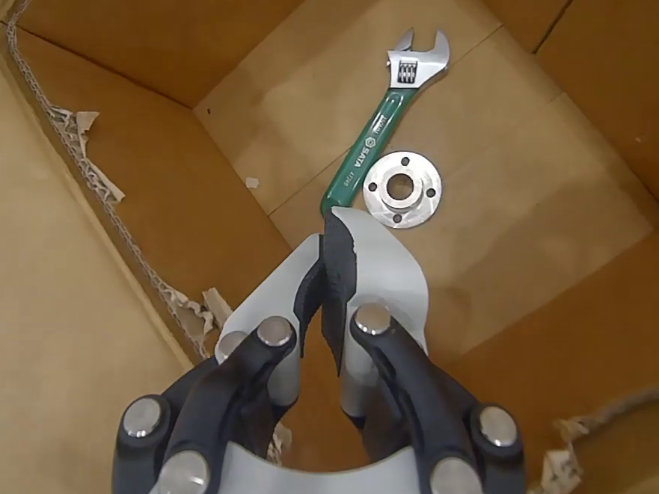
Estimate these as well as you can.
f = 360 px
How wide is the round metal flange at column 403, row 185, for grasping purposes in cm? Round it. Don't use digits.
Six centimetres.
Could you work out the distance between the handle at column 380, row 128 and the round metal flange at column 403, row 185 in cm? Round it. Don't use digits.
Four centimetres.
Report the depth value at the handle at column 380, row 128. [cm] Round it. Don't use digits.
Twenty-six centimetres.
Range to the green-handled wrench at column 410, row 68 in cm? Round it. Don't use digits.
Twenty-five centimetres.
